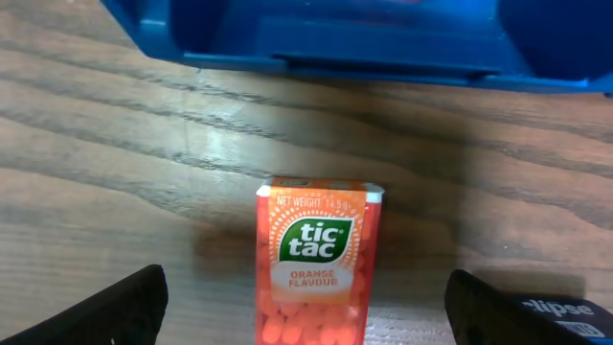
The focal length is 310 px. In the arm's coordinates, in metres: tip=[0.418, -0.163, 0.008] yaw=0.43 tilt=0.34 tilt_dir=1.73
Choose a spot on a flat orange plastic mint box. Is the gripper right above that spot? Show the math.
Flat orange plastic mint box: at (315, 264)
Where the gripper would land: (300, 285)
Offset right in the picture ≈ 0.006 m
Offset up in the picture ≈ 0.007 m
Picture right, in the arm's axes = (cos(yaw), sin(yaw)) = (cos(0.43), sin(0.43)) = (0.909, 0.417)
Picture up, in the arm's axes = (-sin(yaw), cos(yaw)) = (-0.417, 0.909)
Move = offset right * picture right + offset up * picture up = 0.006 * (0.909, 0.417) + 0.007 * (-0.417, 0.909) = (0.003, 0.009) m
Goal = tip + move = (0.418, -0.163) + (0.003, 0.009) = (0.421, -0.154) m
Length of the move = sqrt(0.003^2 + 0.009^2) = 0.009 m
Lined up (within 0.02 m)? 0.009 < 0.02, so yes
